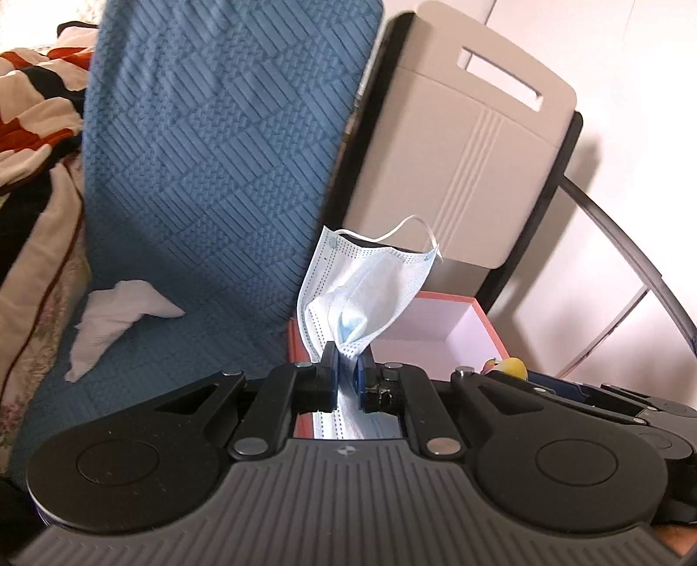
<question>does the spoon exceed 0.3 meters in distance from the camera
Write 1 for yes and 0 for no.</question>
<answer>The camera can't see the spoon from here.</answer>
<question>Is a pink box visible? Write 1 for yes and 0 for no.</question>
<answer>1</answer>
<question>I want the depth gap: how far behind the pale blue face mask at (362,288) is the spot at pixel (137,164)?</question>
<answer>Approximately 0.181 meters</answer>
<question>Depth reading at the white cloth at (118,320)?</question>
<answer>Approximately 0.361 meters</answer>
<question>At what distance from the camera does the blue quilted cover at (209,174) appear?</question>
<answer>Approximately 0.375 meters</answer>
